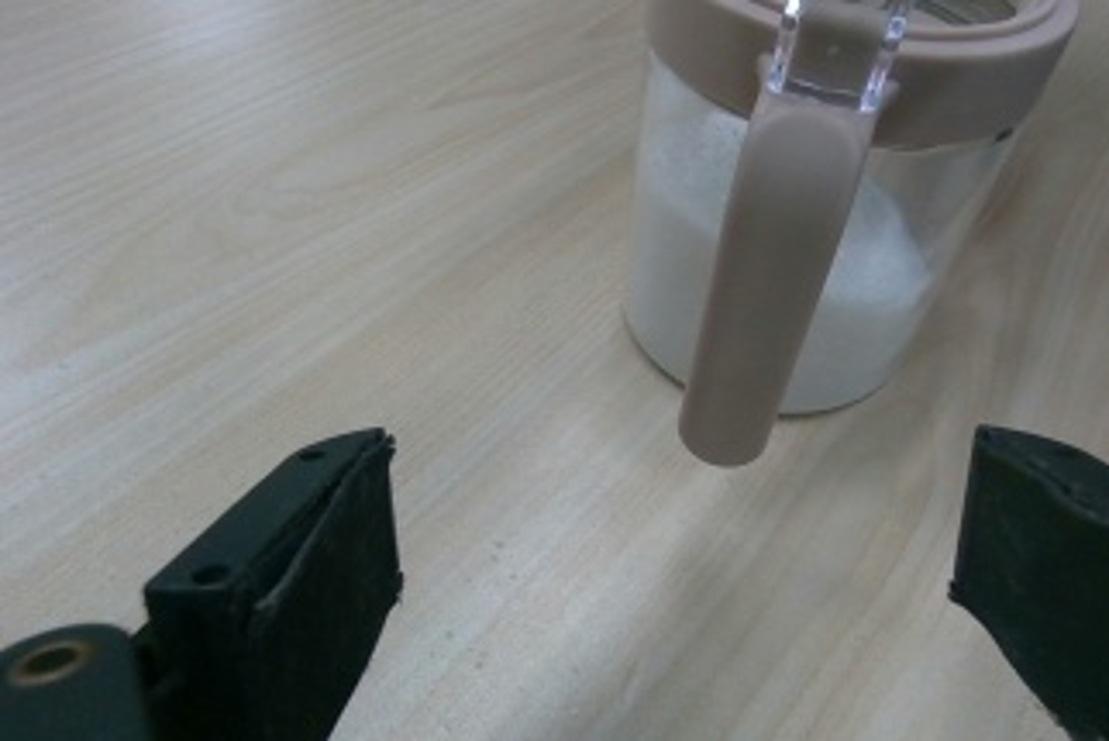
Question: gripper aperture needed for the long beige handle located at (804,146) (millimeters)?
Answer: Around 17 millimeters, I'd say.

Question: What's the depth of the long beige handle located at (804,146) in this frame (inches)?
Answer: The long beige handle located at (804,146) sits about 4.2 inches away.

